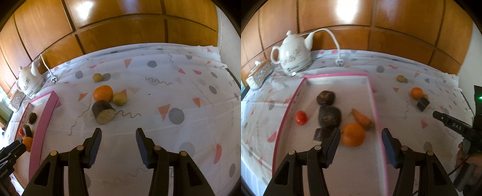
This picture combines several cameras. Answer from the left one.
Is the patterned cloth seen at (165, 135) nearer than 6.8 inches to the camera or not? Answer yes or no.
yes

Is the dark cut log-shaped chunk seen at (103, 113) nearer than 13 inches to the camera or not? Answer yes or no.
yes

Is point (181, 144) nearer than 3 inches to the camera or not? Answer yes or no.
no

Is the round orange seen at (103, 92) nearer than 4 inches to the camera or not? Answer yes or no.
no

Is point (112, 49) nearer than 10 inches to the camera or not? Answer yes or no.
no

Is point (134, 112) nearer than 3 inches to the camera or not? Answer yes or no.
no

